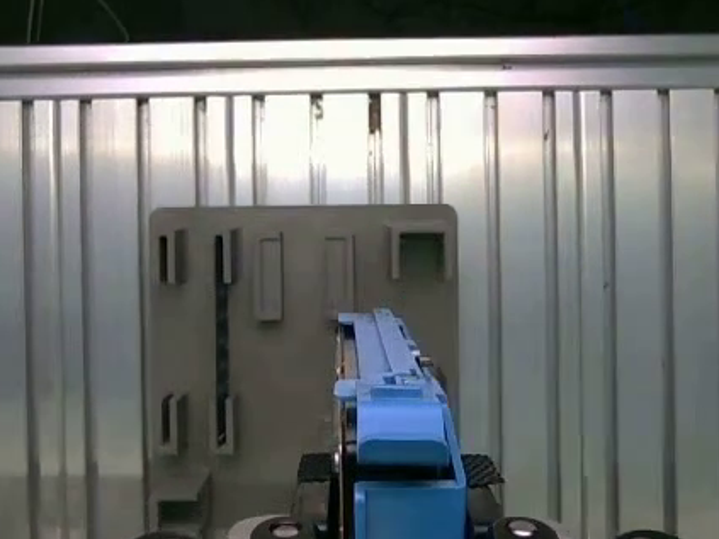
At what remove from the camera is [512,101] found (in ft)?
1.51

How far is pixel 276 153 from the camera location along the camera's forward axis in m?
0.46

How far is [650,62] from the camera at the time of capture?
0.46 metres

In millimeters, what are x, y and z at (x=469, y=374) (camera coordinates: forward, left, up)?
(470, -76, -72)

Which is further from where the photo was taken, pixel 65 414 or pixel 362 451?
pixel 65 414

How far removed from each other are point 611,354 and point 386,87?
0.789ft

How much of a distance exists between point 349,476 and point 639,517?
414 mm

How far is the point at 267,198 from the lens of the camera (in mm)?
460

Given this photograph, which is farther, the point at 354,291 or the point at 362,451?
the point at 354,291

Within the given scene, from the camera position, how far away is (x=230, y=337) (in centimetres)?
45.6

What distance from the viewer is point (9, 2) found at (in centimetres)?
127.4

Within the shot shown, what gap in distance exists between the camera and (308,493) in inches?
5.37

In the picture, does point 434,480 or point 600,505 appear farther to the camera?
point 600,505

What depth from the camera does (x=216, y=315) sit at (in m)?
0.43

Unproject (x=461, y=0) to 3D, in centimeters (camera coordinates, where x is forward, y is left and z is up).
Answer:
(127.3, -19.7, 51.9)

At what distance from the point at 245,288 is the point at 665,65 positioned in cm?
32.8

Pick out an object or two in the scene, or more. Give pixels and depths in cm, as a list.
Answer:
- disk [384, 361]: 18.8 cm

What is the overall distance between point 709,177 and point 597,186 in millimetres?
79
